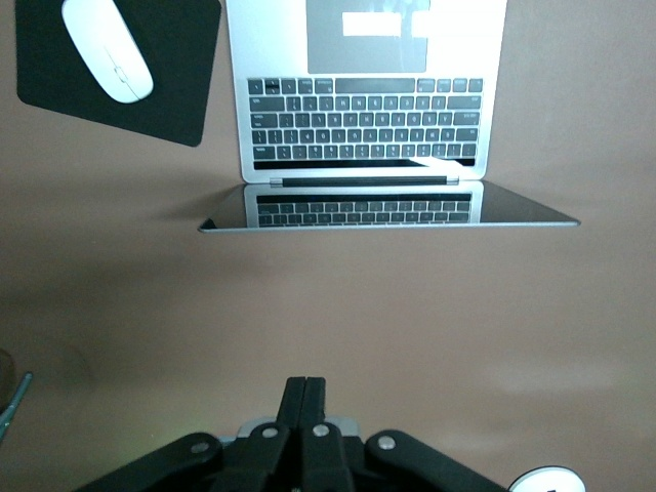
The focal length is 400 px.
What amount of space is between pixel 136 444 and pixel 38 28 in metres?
0.591

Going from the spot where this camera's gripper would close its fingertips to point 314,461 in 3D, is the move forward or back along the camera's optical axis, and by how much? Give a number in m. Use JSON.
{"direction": "back", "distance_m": 0.067}

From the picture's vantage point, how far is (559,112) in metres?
0.479

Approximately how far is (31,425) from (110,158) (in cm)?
45.4

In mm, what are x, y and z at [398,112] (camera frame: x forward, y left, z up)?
(466, -79, 163)

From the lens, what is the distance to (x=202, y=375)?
59.3 centimetres

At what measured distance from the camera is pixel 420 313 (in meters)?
0.572

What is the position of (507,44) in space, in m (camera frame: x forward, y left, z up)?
(0.450, -0.202, 0.235)

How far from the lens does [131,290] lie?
538 millimetres

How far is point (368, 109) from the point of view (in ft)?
1.520

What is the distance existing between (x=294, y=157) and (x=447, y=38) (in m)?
0.217

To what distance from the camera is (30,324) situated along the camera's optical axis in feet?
1.803

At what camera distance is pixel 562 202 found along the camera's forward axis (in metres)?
0.521

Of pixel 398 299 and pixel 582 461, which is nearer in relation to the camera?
pixel 398 299

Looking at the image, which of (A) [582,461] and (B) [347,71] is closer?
(B) [347,71]

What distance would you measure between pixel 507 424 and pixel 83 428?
2.248 ft

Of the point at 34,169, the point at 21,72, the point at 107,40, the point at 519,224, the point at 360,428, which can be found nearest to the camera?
the point at 519,224

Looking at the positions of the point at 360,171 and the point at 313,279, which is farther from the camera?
the point at 313,279

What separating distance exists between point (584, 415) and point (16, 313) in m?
0.885

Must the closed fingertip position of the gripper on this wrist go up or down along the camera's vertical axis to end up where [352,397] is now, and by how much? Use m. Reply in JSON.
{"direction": "down", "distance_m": 0.167}

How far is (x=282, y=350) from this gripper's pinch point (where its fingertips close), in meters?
0.432

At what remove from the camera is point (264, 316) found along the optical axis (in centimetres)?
56.2

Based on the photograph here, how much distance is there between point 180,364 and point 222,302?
0.124 meters

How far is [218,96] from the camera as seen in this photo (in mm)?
456

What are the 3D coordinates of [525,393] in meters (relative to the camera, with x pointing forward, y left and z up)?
(0.633, -0.312, -0.229)

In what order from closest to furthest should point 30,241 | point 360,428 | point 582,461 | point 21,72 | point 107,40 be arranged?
1. point 107,40
2. point 21,72
3. point 30,241
4. point 360,428
5. point 582,461

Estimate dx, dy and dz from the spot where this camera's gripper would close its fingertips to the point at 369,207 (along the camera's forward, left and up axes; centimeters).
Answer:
(21.7, -4.7, 10.3)
